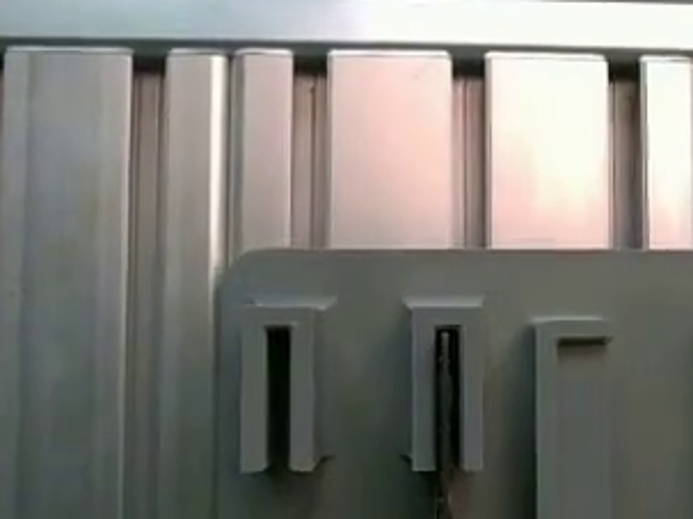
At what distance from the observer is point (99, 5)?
23.2 centimetres

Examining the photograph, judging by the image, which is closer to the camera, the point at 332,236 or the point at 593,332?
the point at 593,332

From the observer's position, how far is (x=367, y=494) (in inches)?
8.41

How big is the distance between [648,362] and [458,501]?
0.056 metres

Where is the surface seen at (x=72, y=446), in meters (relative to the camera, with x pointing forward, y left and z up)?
(0.223, 0.065, -0.045)

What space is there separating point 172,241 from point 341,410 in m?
0.058

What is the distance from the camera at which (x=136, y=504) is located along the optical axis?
8.72 inches

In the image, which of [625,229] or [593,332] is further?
[625,229]

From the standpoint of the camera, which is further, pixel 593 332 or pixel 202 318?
pixel 202 318

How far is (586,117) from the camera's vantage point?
224mm

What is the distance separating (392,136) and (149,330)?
0.076 m

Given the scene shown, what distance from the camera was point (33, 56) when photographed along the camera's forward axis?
0.232m

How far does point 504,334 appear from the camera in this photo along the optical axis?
21.4 cm

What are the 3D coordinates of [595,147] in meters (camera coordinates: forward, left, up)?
(0.224, -0.063, 0.028)

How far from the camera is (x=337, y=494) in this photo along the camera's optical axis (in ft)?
0.702

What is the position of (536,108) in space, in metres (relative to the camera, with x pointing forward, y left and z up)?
(0.225, -0.048, 0.038)

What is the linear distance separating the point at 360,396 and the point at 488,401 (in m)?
0.030

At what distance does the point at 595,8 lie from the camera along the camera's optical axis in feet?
0.742

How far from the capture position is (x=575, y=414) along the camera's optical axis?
204mm

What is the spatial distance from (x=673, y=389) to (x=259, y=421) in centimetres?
9.8

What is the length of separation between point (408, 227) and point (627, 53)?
0.235ft
